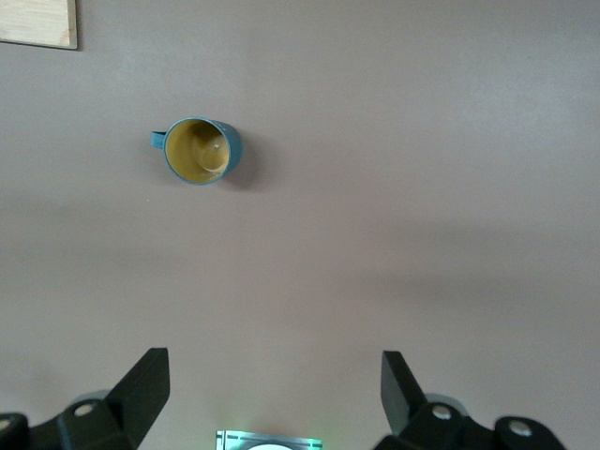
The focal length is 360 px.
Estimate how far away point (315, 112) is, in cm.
51.4
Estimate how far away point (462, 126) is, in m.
0.514
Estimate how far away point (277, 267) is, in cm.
57.7
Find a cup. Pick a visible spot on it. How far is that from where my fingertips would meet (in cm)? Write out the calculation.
Where the fingertips would meet: at (278, 358), depth ≈ 16.4 cm
Cup: at (201, 147), depth ≈ 52.8 cm
Forward = object depth − fingertip depth = 52.8 − 16.4 = 36.4 cm
Right of the fingertips ≈ -13.7 cm
Down from the fingertips ≈ -17.5 cm
Total distance = √(forward² + right² + down²) = √(36.4² + (-13.7)² + (-17.5)²) = 42.6 cm
